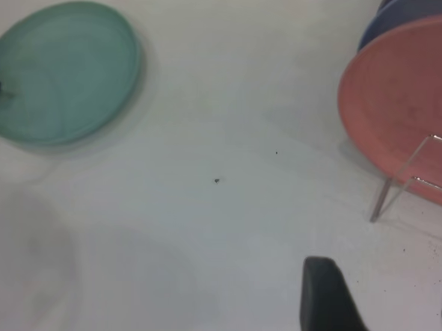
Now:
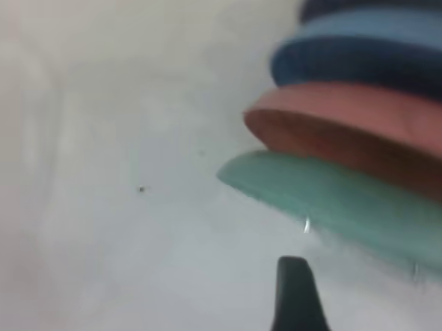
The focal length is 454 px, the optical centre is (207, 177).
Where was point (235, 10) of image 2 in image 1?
[308, 54]
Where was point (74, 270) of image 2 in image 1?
[142, 248]
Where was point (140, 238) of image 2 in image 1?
[210, 222]
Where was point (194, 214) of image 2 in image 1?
[263, 203]
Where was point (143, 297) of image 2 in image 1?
[207, 274]
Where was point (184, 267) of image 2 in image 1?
[249, 249]
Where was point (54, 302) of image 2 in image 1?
[118, 277]
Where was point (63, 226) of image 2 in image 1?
[138, 208]
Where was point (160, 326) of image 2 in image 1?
[221, 303]
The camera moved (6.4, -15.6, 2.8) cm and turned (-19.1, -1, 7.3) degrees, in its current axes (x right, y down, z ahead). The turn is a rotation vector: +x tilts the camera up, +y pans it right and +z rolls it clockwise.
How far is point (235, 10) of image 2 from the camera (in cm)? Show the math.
In image 1: (308, 54)
Lens distortion: small
With the camera's turn undone = (308, 54) rotated by (19.1, 1, -7.3) degrees = (304, -149)
Shift in y = -149 − 10 = -159 px
Pixels from centre = -149 − 177 = -326 px
Depth = (focal length × move down − pixels from centre × move ahead) ÷ shift = (454 × (-15.6) − (-326) × 2.8) ÷ (-159) = (-7082.4 − (-912.8)) ÷ (-159) = -6169.6 ÷ (-159) = 38.8 cm
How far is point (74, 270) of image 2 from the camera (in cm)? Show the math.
In image 1: (142, 248)
Lens distortion: small
With the camera's turn undone = (142, 248) rotated by (19.1, 1, -7.3) degrees = (150, 103)
Shift in y = 103 − 270 = -167 px
Pixels from centre = 103 − 177 = -74 px
Depth = (focal length × move down − pixels from centre × move ahead) ÷ shift = (454 × (-15.6) − (-74) × 2.8) ÷ (-167) = (-7082.4 − (-207.2)) ÷ (-167) = -6875.2 ÷ (-167) = 41.2 cm
